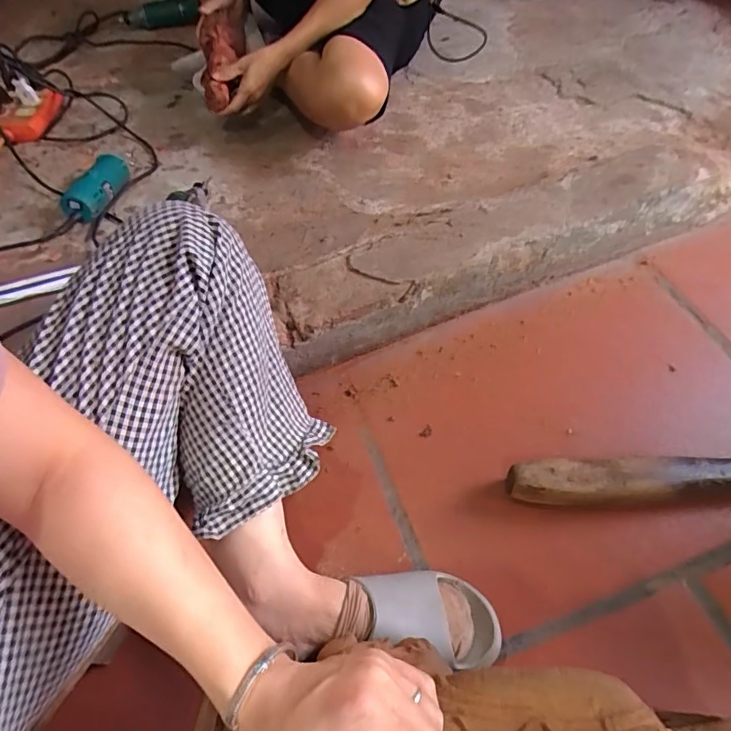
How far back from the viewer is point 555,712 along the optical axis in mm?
289

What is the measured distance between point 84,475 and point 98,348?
0.389 ft

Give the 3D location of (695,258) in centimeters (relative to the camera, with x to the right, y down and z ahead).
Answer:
(53.0, -17.1, 77.2)

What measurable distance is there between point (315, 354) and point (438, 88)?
0.72 meters

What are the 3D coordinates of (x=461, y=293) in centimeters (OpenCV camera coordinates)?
(13.8, -10.4, 69.4)

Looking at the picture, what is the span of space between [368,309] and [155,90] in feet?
2.60

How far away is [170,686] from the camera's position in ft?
1.59

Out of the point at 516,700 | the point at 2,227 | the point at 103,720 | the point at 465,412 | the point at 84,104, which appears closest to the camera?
the point at 516,700

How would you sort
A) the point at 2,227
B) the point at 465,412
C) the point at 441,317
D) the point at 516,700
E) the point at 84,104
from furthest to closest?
1. the point at 84,104
2. the point at 2,227
3. the point at 441,317
4. the point at 465,412
5. the point at 516,700

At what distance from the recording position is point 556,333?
70.2 cm

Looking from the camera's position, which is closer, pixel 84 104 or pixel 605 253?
pixel 605 253

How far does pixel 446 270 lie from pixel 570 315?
219 mm

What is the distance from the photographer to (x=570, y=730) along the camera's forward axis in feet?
0.93

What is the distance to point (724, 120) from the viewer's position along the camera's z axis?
3.371ft

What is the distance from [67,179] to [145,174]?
13.6 centimetres

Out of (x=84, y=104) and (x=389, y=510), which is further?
(x=84, y=104)

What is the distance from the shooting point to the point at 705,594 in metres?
0.51

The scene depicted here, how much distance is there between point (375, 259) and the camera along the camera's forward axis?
65.5 centimetres

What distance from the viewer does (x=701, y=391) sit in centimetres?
65.1

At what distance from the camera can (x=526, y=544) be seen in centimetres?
53.6

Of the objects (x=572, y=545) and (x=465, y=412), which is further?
(x=465, y=412)

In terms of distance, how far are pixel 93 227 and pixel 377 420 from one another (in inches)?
21.52

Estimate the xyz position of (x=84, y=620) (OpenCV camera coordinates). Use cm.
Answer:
(-22.4, 20.4, 38.5)
